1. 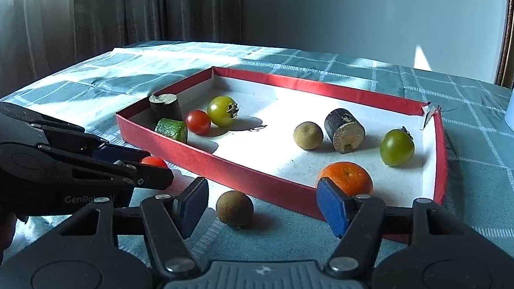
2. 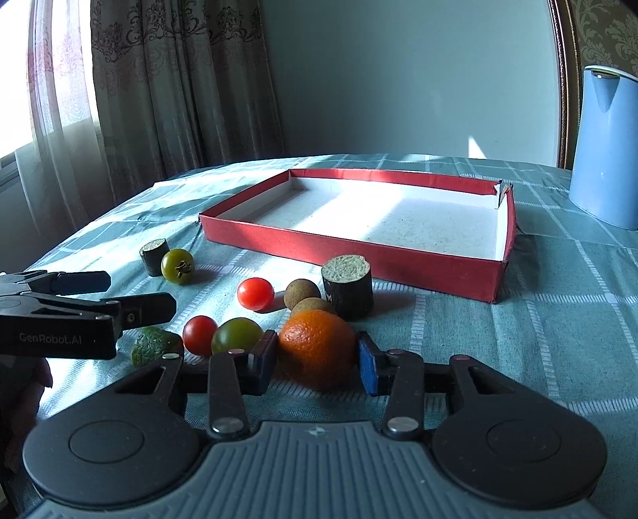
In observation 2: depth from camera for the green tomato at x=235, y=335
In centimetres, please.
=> Somewhere near 13.7 cm.
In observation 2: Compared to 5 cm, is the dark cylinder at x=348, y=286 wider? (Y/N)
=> N
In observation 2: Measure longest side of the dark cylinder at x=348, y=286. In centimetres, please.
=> Looks like 4.6 cm.
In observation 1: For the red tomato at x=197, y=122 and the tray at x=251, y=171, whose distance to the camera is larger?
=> That would be the red tomato.
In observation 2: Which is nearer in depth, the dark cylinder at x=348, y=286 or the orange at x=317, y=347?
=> The orange is the nearer one.
